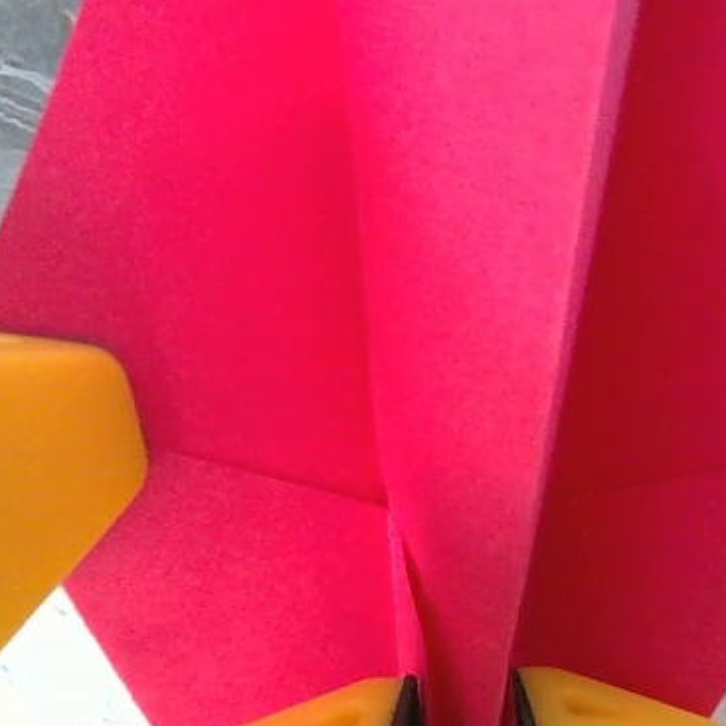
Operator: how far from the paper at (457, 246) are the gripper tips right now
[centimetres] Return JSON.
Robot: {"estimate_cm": 5.6}
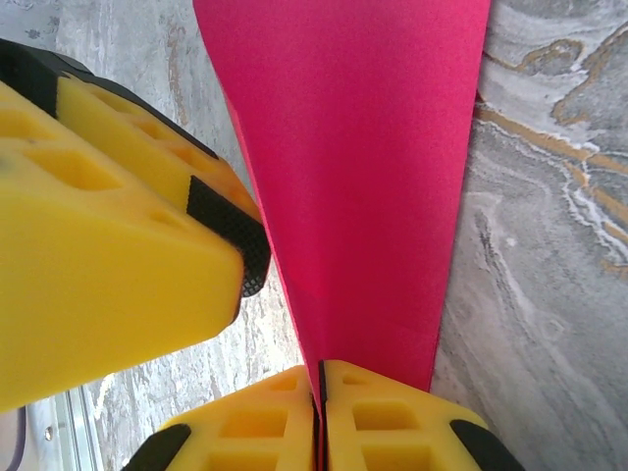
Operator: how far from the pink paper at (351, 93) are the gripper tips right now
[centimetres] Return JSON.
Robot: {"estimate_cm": 7.1}
